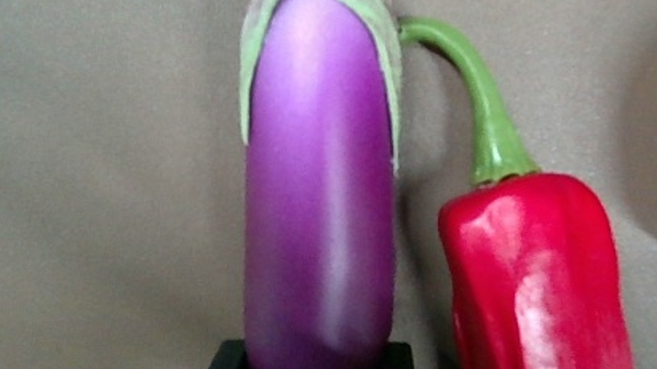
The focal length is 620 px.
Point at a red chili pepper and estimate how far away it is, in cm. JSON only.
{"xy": [542, 337], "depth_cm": 13.5}
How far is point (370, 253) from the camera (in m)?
0.125
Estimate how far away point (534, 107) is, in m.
0.166
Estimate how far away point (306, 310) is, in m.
0.124
